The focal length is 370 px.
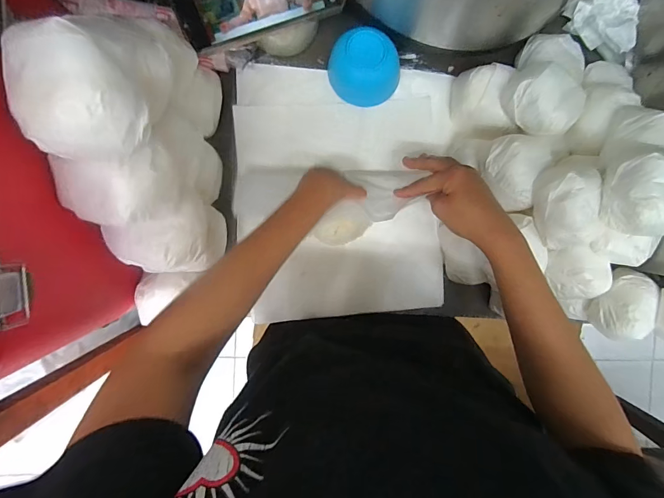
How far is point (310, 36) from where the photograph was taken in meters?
0.473

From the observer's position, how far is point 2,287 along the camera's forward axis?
0.258 meters

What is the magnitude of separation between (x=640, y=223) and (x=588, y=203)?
48 millimetres

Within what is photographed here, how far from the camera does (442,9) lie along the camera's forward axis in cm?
42.5

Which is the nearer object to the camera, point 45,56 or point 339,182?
point 45,56

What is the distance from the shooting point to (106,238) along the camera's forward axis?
1.188ft

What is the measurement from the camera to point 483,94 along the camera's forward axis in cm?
43.7

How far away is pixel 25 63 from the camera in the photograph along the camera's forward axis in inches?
9.63

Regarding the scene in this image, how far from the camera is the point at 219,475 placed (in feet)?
0.685

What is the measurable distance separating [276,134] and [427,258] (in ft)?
0.825

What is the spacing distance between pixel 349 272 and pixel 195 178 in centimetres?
21.4

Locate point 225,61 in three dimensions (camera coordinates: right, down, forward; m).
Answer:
(-0.121, -0.218, 0.451)

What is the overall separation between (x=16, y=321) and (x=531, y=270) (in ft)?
1.283

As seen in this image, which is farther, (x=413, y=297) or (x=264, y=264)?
(x=413, y=297)

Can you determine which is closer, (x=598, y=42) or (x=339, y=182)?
(x=339, y=182)

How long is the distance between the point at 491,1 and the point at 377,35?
0.431 feet

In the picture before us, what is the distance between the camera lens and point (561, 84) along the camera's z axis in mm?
394

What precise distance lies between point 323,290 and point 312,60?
29.5cm

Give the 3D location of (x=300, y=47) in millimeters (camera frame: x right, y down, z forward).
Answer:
(-36, -249, 471)

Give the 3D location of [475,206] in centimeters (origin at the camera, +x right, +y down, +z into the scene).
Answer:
(14.1, -4.1, 35.1)

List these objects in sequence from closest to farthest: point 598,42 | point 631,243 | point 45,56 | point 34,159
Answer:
point 45,56
point 34,159
point 631,243
point 598,42

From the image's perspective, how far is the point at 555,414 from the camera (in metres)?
0.311

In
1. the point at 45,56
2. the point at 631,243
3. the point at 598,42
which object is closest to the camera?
the point at 45,56
